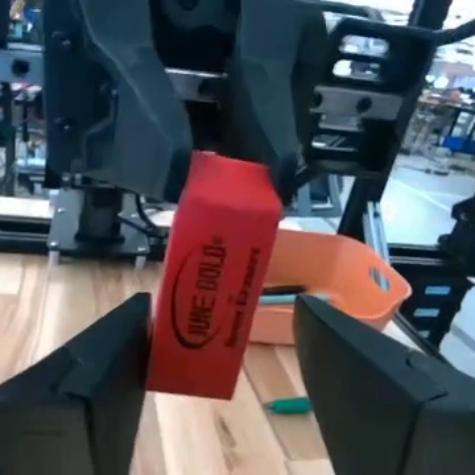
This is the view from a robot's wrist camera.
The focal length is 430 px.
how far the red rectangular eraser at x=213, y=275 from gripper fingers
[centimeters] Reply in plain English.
The straight-line distance between the gripper tips and the red rectangular eraser at x=213, y=275 is 2.4 centimeters.
